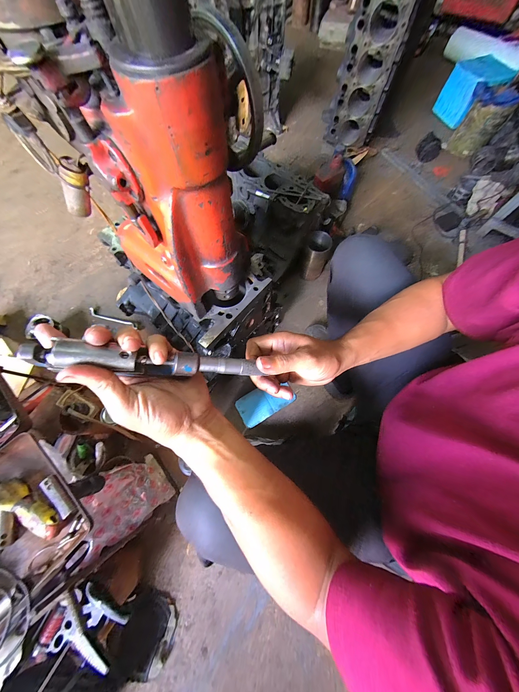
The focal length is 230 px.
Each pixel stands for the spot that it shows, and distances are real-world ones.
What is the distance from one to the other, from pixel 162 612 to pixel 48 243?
139.0 cm

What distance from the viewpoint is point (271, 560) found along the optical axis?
223 millimetres

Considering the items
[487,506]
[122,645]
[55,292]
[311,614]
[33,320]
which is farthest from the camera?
[55,292]

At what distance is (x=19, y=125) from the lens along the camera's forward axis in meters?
0.283

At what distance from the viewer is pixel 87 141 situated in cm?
24.4

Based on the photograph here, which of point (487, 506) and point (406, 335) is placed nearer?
point (487, 506)

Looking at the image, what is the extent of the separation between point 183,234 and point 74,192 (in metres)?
0.190

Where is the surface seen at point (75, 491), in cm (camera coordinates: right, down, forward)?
(-31.3, 24.7, 38.5)

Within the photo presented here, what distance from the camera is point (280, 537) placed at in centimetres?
22.5

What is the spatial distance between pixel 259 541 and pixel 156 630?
0.651m

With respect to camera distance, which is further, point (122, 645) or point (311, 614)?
point (122, 645)

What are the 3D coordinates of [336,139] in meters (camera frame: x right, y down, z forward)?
(0.382, -1.031, 1.129)

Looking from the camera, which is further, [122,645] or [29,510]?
[122,645]

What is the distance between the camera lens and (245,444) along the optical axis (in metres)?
0.259

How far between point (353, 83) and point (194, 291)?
1.244 metres

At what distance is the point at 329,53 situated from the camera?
59.31 inches

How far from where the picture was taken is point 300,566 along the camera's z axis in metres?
0.220

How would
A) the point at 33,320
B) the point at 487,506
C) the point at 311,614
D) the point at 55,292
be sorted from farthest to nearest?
the point at 55,292, the point at 33,320, the point at 311,614, the point at 487,506

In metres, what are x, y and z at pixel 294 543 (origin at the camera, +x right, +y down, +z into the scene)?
(0.035, 0.198, 0.226)

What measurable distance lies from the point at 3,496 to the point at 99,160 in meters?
0.483

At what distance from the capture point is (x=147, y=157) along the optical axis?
24.4cm

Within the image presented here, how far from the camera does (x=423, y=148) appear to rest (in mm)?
1168

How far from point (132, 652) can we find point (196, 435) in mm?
738
